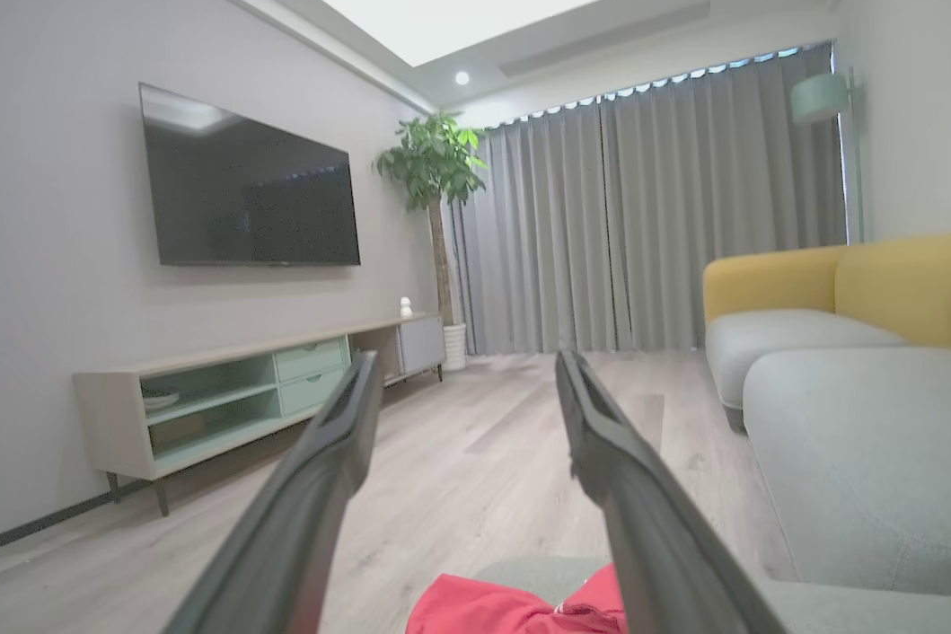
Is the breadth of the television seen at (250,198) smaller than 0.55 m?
nope
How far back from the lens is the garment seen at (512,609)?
roughly 33.5 cm
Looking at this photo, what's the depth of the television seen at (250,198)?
roughly 211.5 cm
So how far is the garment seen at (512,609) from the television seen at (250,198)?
roughly 224.7 cm
